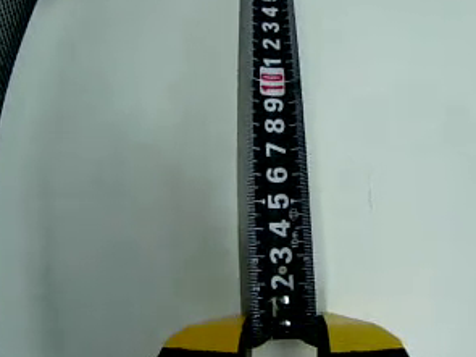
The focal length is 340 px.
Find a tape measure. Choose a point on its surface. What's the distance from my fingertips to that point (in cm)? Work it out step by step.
Where the fingertips would meet: at (282, 314), depth: about 12.5 cm
Tape measure: at (279, 293), depth: about 11.6 cm
Forward = object depth - fingertip depth = 11.6 - 12.5 = -0.9 cm
Right of the fingertips: about -0.1 cm
Down from the fingertips: about -1.3 cm
Total distance = sqrt(forward^2 + right^2 + down^2) = sqrt((-0.9)^2 + (-0.1)^2 + (-1.3)^2) = 1.6 cm
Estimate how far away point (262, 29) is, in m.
0.149
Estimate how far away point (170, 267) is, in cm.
13.0
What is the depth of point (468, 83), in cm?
15.3
